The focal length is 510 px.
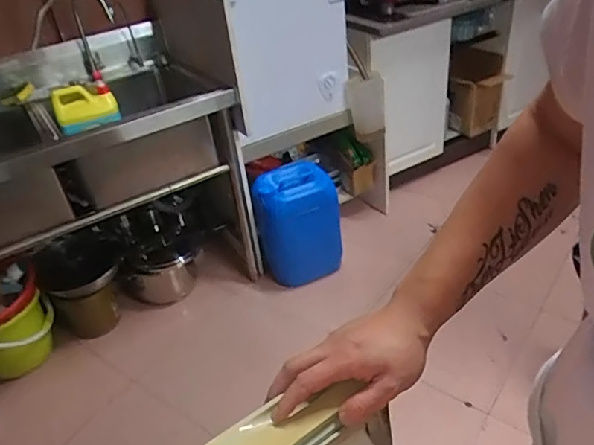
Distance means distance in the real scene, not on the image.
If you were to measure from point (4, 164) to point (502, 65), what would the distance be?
6.773ft

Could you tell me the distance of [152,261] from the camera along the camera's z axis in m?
1.896

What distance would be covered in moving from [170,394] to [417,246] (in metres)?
1.152

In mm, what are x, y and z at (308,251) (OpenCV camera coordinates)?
(42, 108, 1880)

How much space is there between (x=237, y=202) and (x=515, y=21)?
1504mm

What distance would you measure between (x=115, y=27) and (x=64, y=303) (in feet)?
3.258

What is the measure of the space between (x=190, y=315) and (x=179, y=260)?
0.705 ft

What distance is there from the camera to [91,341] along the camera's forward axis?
1842 mm

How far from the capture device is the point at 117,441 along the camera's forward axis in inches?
61.59

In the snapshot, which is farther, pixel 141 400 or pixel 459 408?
pixel 141 400

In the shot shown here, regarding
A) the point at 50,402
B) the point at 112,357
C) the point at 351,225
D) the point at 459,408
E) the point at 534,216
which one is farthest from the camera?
the point at 351,225

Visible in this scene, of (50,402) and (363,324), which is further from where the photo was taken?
(50,402)

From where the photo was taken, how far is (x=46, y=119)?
5.750 ft

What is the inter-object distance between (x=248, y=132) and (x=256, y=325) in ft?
2.285

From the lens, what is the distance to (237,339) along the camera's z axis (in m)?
1.838

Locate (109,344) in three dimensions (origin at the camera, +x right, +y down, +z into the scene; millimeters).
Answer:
(-666, 433, 1825)

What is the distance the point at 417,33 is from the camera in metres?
1.992

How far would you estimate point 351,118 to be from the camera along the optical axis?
2025mm

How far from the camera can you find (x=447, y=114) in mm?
2391

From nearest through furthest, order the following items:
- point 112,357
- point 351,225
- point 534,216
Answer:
point 534,216, point 112,357, point 351,225

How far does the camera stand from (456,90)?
2.369m

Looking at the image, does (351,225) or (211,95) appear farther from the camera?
(351,225)

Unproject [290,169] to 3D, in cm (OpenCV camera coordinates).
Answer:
(-2.3, -19.4, 186.7)
